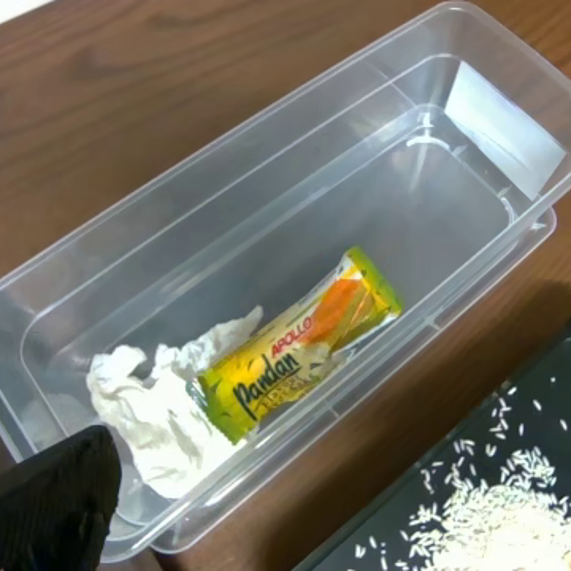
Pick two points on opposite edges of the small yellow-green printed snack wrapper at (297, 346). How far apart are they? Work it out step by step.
Real size: about 13.3 cm
Edge pixels: (210, 420), (382, 276)
Size in pixels = sqrt((382 - 210)^2 + (420 - 276)^2) = 224 px
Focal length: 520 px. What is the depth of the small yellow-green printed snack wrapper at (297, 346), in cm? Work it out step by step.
Depth = focal length * real size / size in pixels = 520 * 13.3 / 224 = 30.9 cm
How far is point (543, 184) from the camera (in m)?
0.34
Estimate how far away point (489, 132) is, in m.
0.35
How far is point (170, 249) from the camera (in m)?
0.30
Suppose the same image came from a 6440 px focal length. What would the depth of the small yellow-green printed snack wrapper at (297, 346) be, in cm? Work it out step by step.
Depth = focal length * real size / size in pixels = 6440 * 13.3 / 224 = 382.4 cm
